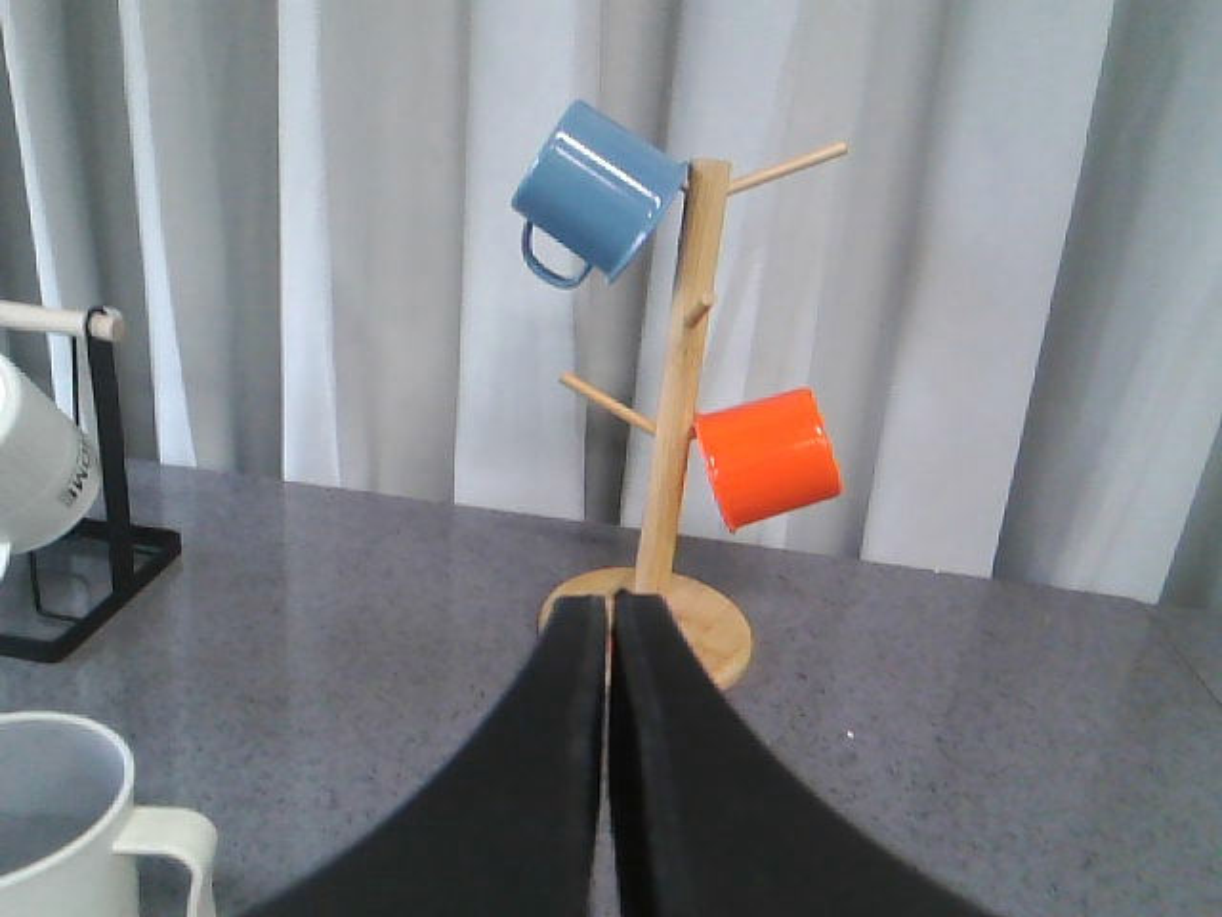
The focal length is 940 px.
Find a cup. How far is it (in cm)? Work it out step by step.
Position in the image: (600, 186)
Edge pixels: (529, 169), (644, 240)
Size in the image = √((644 − 529)² + (240 − 169)²) = 135 px
Physical size ≈ 6.8 cm
Distance from the camera = focal length × physical size / size in the image = 940 × 6.8 / 135 = 47.3 cm
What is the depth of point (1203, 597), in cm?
70.2
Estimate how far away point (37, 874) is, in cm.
27.4
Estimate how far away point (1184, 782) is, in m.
0.507
